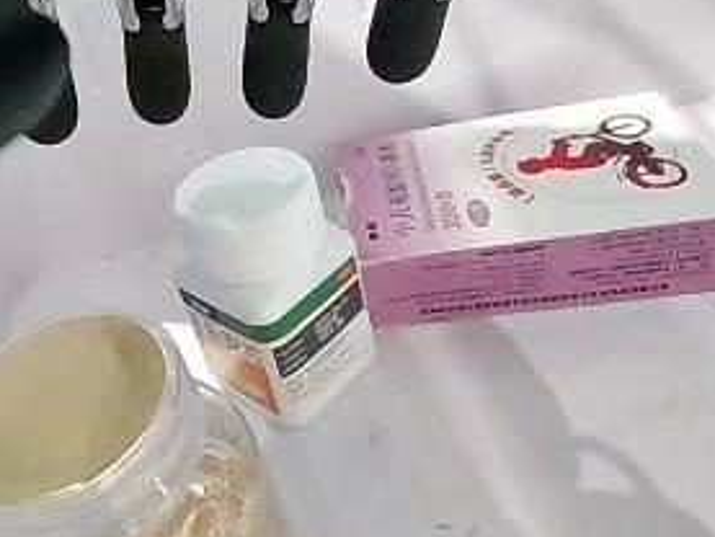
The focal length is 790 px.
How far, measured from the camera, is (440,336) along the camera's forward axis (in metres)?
0.245

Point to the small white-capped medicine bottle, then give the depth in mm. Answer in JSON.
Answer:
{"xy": [272, 285], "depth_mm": 203}

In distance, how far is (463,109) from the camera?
286 millimetres

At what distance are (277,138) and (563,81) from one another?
10.0 centimetres

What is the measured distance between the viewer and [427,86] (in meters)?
0.282

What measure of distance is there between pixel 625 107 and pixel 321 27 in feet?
0.341

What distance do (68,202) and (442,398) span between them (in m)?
0.155

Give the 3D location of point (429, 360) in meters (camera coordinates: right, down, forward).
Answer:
(0.020, 0.028, 0.239)

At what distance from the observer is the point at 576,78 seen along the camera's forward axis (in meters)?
0.285

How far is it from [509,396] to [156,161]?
14.6cm

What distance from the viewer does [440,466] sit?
21.0 cm

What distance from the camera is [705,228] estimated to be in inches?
9.20

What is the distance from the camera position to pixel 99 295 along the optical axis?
287 mm

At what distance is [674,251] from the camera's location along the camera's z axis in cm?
23.8

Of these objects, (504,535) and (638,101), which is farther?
(638,101)

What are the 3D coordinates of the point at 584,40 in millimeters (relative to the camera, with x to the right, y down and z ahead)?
(74, -76, 280)
